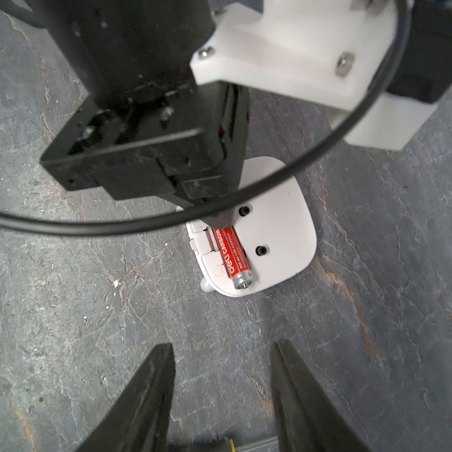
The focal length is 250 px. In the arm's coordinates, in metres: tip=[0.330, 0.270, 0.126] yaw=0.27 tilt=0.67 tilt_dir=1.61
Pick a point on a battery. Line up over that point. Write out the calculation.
Battery: at (226, 237)
Where the gripper would land: (198, 313)
Error right in the image ≈ 0.016 m
Error up in the image ≈ 0.054 m
Image right, in the arm's axes = (cos(yaw), sin(yaw)) = (cos(0.27), sin(0.27)) = (0.964, 0.267)
Image up, in the arm's axes = (-sin(yaw), cos(yaw)) = (-0.267, 0.964)
Move = error right * image right + error up * image up = 0.016 * (0.964, 0.267) + 0.054 * (-0.267, 0.964) = (0.001, 0.056) m
Goal = tip + move = (0.330, 0.270) + (0.001, 0.056) = (0.331, 0.326) m
Length of the move = sqrt(0.001^2 + 0.056^2) = 0.056 m
Lined up before the move (within 0.02 m)? 0.056 >= 0.02, so no
